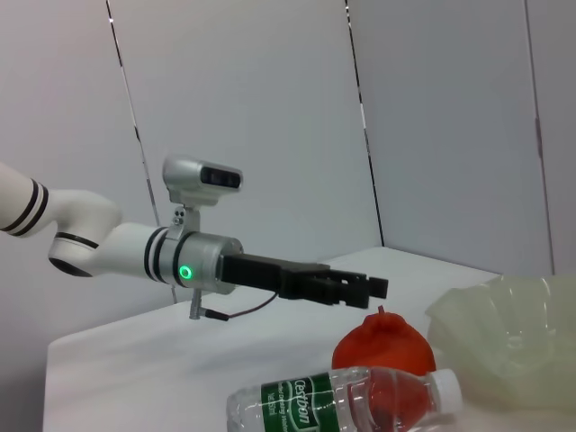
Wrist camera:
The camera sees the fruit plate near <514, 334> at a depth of 548 millimeters.
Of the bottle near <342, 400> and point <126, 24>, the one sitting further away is point <126, 24>.
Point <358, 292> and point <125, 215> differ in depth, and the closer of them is point <358, 292>.
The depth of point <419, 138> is 861 millimeters.
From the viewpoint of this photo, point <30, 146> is 808 millimeters away.
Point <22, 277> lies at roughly 813 millimeters from the camera.
